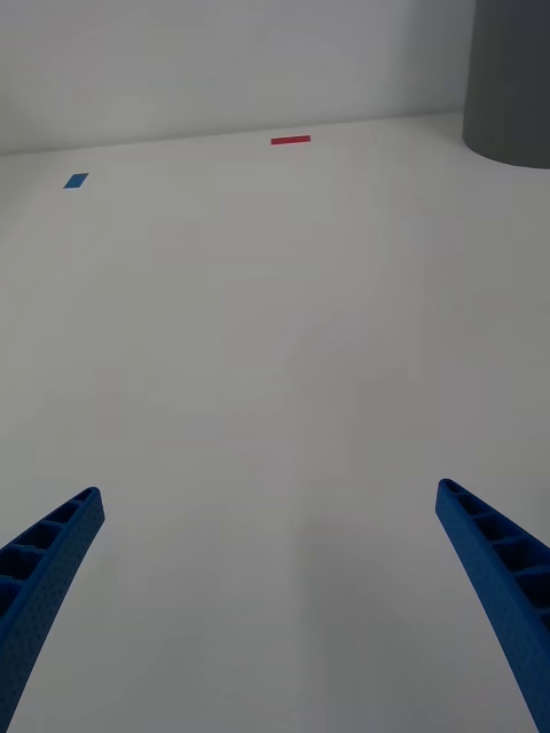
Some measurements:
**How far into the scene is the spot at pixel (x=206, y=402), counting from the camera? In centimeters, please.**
26.5

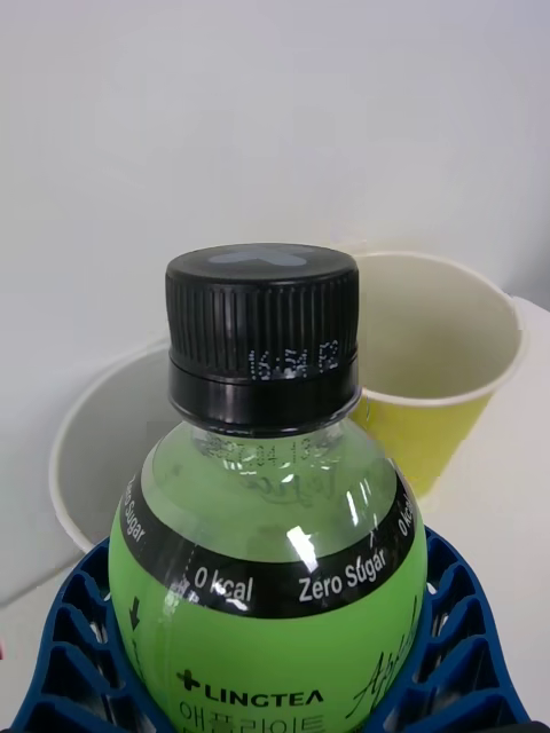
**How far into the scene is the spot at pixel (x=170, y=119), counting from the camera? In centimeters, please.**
30.0

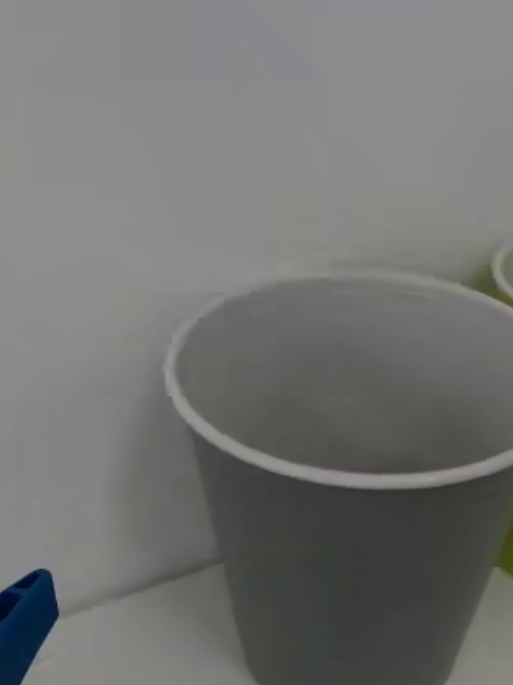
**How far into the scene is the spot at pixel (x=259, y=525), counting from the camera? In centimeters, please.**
29.3

